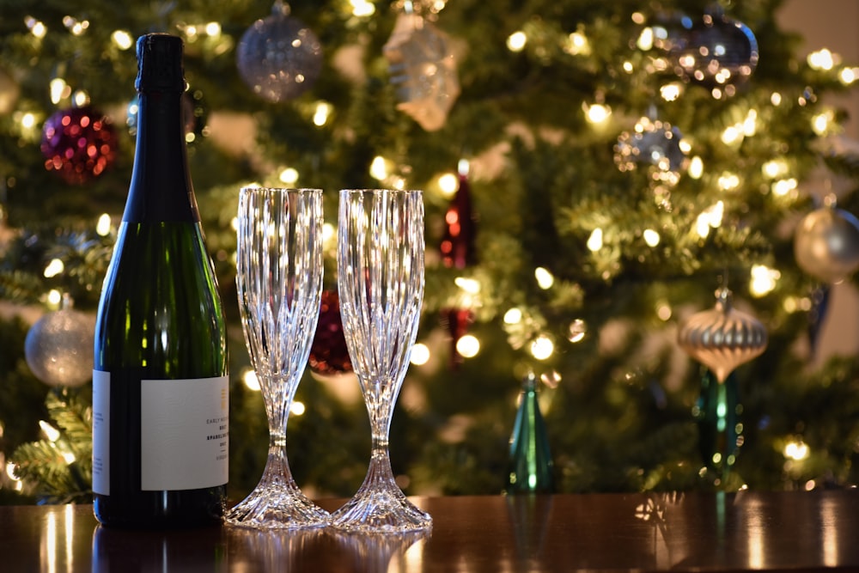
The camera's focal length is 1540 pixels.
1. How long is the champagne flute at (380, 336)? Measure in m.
0.21 m
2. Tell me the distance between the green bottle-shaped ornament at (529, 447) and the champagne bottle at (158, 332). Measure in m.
0.45 m
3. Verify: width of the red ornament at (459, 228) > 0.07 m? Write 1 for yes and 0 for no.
0
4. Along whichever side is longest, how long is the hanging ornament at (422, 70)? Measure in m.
0.12 m
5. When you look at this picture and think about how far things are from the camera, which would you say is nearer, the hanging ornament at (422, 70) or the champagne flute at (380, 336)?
the champagne flute
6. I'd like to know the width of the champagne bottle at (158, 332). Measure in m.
0.08 m
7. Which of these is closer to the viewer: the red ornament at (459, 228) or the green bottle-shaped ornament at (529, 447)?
the green bottle-shaped ornament
